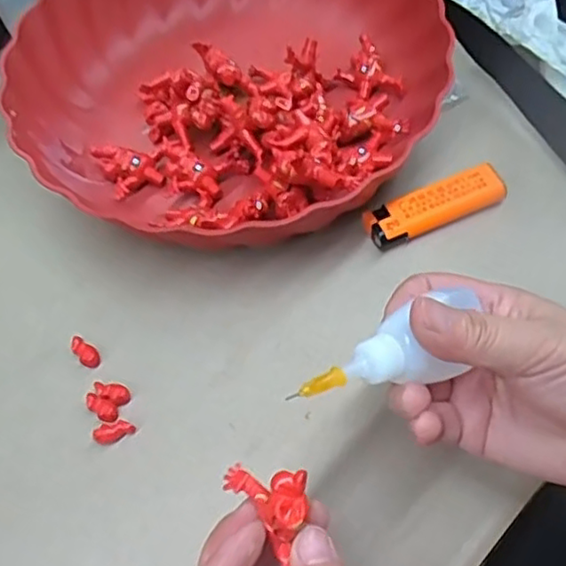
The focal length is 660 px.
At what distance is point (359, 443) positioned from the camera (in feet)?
1.00

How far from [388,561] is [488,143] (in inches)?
10.36

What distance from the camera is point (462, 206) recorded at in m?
0.36

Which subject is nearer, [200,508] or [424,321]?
[424,321]

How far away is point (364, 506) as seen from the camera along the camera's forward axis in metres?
0.29

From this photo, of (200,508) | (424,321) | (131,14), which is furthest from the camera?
(131,14)

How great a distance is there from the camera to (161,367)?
0.34 metres

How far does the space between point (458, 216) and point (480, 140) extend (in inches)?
3.08

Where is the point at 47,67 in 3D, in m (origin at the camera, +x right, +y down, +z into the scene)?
(-0.140, -0.128, 0.438)

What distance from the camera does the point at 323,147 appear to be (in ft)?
1.19

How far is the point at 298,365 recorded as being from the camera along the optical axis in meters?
0.33

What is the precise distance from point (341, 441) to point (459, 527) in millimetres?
67

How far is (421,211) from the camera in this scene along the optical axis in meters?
0.36

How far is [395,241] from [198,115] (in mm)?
137

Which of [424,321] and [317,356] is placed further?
[317,356]

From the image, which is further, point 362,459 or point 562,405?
point 362,459

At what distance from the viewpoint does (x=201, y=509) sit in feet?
0.95

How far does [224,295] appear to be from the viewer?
36.1cm

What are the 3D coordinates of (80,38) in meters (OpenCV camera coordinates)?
(-0.125, -0.152, 0.455)

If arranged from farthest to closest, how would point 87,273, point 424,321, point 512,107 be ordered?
point 512,107 → point 87,273 → point 424,321

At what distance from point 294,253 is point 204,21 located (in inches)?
8.06

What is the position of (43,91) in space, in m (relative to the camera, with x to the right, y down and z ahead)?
(-0.140, -0.112, 0.428)

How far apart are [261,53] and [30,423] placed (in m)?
0.29
